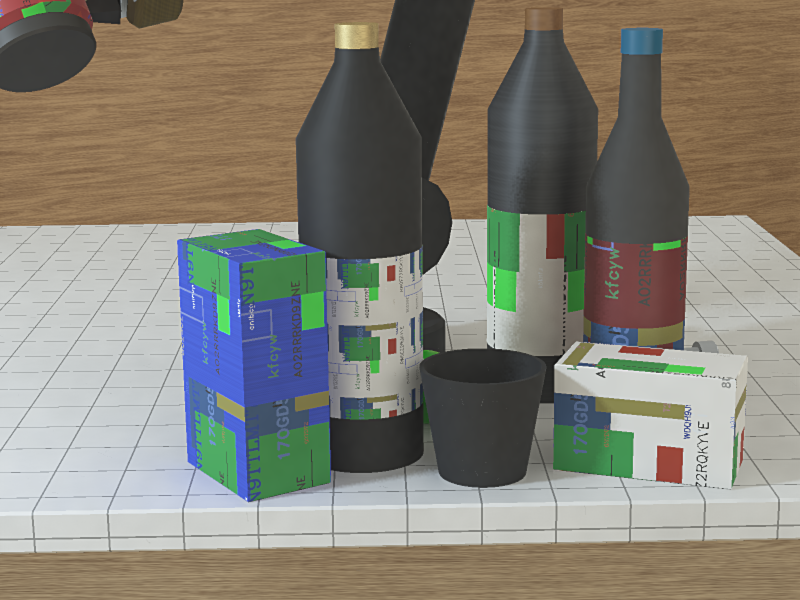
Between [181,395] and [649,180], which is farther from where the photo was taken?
[181,395]

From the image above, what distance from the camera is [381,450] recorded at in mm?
1071

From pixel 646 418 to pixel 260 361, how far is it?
26.8 cm

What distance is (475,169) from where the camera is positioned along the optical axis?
4.148 metres

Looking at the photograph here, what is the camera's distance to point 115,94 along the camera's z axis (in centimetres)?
364.8

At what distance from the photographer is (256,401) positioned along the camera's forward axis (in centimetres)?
100.8

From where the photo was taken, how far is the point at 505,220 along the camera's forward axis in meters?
1.199

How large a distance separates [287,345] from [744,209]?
377.8 cm

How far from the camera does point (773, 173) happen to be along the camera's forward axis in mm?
4629

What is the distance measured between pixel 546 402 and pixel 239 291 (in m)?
0.336

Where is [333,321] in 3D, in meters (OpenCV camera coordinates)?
(-0.046, 0.015, 1.050)

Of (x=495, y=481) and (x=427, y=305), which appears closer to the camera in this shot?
(x=495, y=481)

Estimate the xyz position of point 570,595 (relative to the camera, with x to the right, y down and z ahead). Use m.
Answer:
(0.337, 0.584, 2.995)

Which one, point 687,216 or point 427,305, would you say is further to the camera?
point 427,305

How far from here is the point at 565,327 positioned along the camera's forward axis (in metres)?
1.210

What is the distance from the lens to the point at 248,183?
151.72 inches

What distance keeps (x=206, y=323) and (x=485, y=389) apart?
196mm
